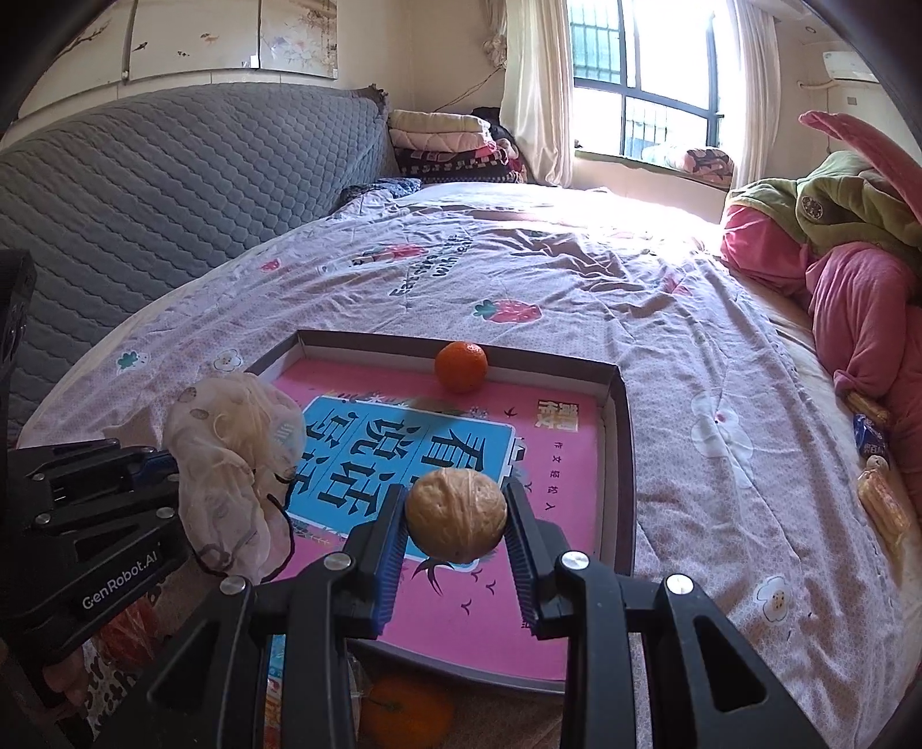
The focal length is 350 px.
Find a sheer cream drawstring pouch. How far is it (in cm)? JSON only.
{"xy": [230, 455], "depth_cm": 10.1}
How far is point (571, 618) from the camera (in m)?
0.063
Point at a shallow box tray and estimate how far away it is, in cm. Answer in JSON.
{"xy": [619, 438], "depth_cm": 20.6}
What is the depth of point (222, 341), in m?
0.356
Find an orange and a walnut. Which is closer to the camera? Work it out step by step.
Orange: pixel (460, 366), depth: about 26.2 cm
Walnut: pixel (455, 515), depth: about 9.7 cm
Compare the depths: 9.7 < 26.2
Answer: walnut
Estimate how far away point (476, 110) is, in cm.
189.8
